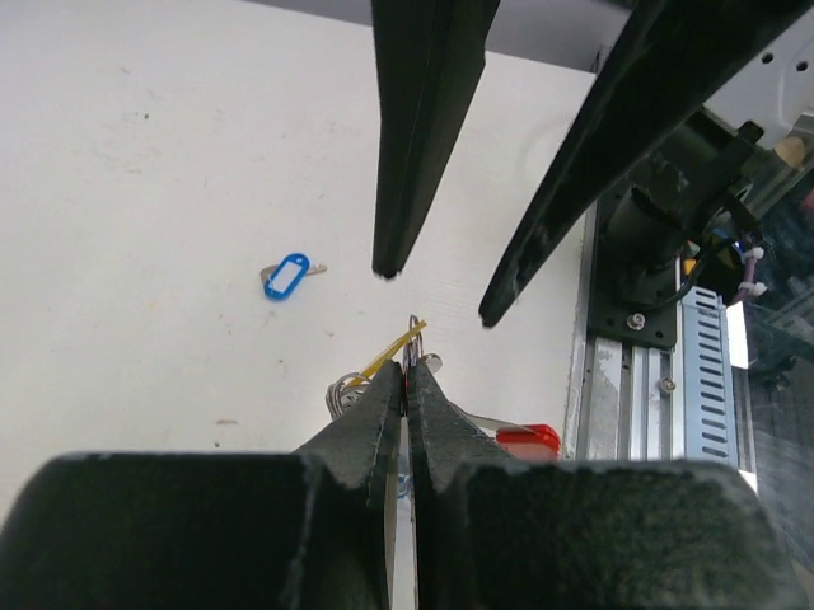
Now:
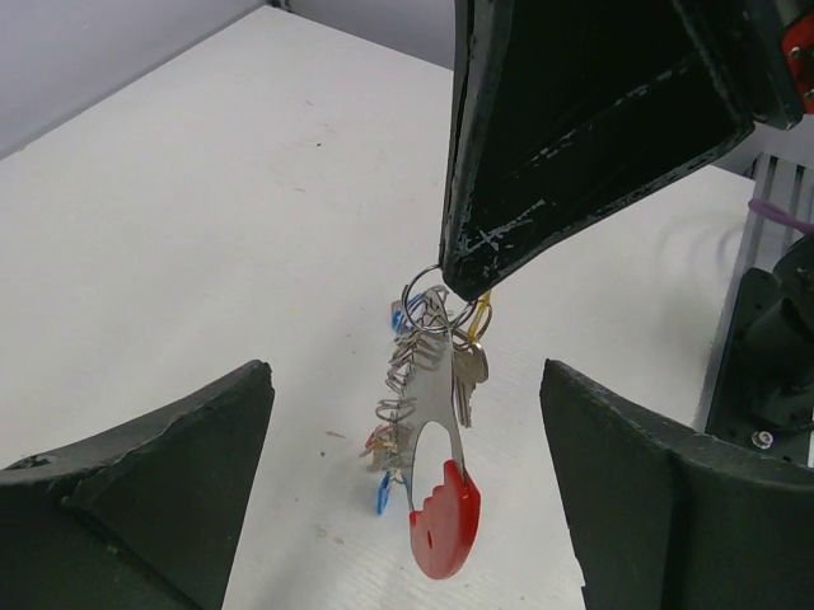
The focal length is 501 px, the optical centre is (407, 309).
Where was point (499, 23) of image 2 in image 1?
moved
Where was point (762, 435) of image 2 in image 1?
[635, 317]
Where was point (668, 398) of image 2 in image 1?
[549, 303]
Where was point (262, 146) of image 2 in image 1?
[81, 130]
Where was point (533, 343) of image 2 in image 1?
[413, 280]
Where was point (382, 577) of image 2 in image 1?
hidden
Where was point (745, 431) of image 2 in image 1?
[621, 317]
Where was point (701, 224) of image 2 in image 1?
[556, 127]
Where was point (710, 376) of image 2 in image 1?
[584, 273]
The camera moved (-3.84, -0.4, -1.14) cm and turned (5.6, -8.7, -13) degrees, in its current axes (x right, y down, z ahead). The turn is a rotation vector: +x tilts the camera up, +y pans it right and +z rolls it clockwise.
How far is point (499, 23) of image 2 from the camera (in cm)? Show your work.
Same point in image 1: it moved, so can't triangulate
Estimated depth ≈ 9.9 cm
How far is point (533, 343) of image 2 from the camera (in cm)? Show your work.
Same point in image 1: (413, 280)
Lens distortion: small
Corrected for the turn = (413, 280) rotated by (-5.6, 8.7, 13) degrees = (490, 339)
Parallax in x = 490 − 533 = -43 px
Pixels from centre = 490 − 407 = 83 px
Depth = (focal length × move right − pixels from centre × move ahead) / parallax = (501 × (-3.84) − 83 × (-1.14)) / (-43) = (-1923.84 − (-94.62)) / (-43) = -1829.22 / (-43) = 42.5 cm
